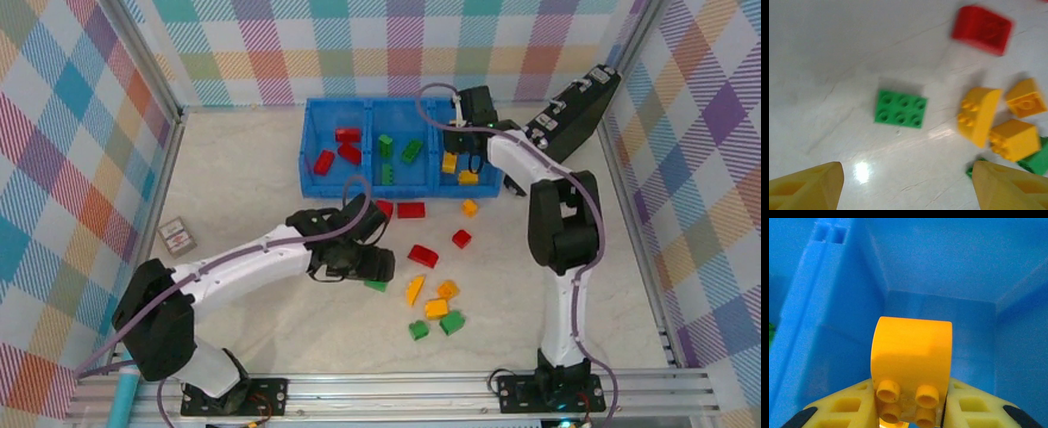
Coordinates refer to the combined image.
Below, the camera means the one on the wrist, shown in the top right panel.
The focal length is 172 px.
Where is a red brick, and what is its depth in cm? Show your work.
Position in the image: (981, 29)
Endpoints: (955, 18), (1008, 39)
Size in pixels = √((1008 − 955)² + (39 − 18)²) = 57 px
Physical size ≈ 5.8 cm
Depth = focal length × physical size / size in pixels = 172 × 5.8 / 57 = 17.5 cm
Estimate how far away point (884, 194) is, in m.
0.197
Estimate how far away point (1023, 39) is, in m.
0.201
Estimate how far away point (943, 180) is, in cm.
21.1
